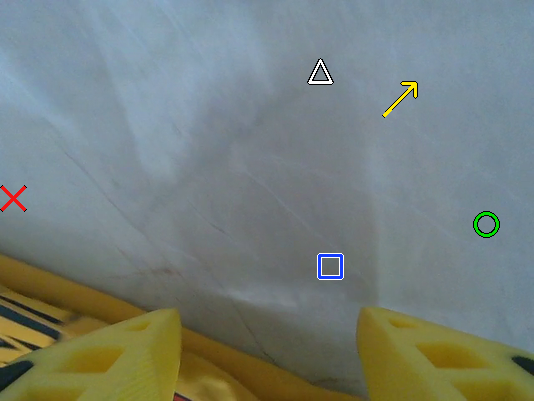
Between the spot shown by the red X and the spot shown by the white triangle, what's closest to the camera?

the spot shown by the white triangle

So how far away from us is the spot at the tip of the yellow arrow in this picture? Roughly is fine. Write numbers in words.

eighty-four millimetres

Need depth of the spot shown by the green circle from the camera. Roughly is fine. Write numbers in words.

ninety-one millimetres

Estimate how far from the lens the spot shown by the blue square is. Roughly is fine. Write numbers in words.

one hundred millimetres

